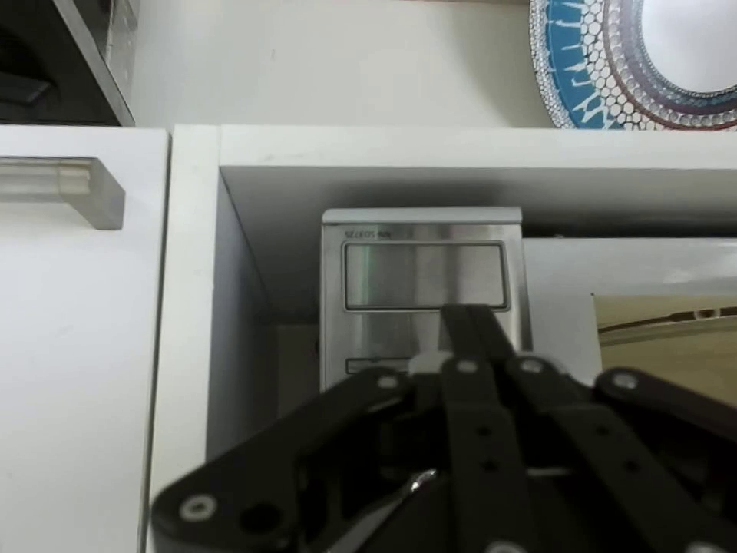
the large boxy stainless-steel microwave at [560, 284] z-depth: 27.3 cm.
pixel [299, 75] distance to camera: 65.7 cm.
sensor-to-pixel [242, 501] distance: 8.6 cm.
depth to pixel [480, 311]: 16.1 cm.
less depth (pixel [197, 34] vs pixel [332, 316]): Pixel [332, 316].
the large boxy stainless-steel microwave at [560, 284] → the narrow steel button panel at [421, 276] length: 8.2 cm.
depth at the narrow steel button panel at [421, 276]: 23.3 cm.
